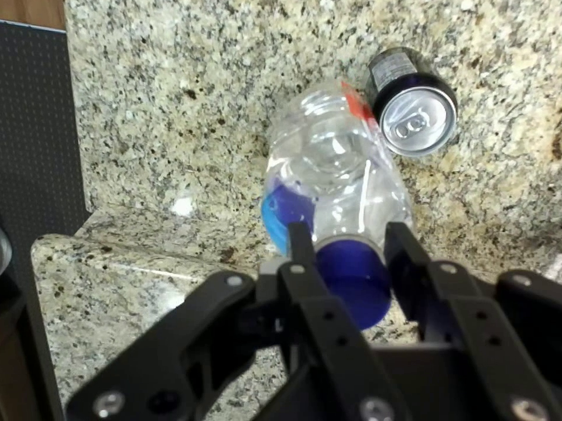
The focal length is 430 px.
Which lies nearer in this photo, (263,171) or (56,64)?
(263,171)

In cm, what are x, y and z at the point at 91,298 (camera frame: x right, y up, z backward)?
(-20.4, -9.4, -45.6)

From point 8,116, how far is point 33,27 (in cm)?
33.2

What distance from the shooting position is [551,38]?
39.0 centimetres

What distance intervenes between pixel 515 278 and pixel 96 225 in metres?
0.46

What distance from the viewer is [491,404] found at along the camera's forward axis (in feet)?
0.24

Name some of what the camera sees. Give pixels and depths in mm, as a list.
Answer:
- blue cap (355,283): 154 mm

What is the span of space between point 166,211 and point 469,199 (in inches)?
13.98

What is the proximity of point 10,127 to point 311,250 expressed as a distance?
5.369 ft

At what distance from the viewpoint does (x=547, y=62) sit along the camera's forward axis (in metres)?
0.40

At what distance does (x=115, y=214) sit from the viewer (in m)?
0.51

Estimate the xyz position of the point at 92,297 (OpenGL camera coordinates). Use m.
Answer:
(-0.202, -0.093, -0.456)

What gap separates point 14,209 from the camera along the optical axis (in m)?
1.63

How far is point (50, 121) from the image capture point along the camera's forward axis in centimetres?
142.5

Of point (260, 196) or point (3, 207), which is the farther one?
point (3, 207)

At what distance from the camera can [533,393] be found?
0.240 ft

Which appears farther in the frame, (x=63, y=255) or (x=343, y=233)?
(x=63, y=255)

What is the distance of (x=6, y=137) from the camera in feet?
4.84
